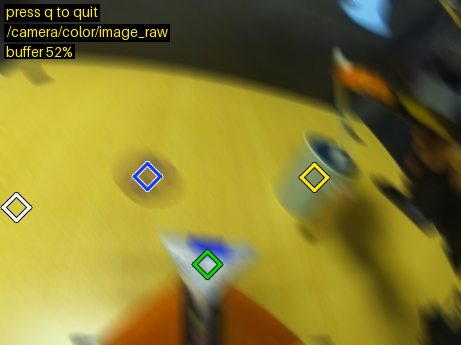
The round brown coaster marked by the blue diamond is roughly 0.079 m across.
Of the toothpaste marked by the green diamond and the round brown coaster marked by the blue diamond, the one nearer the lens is the toothpaste.
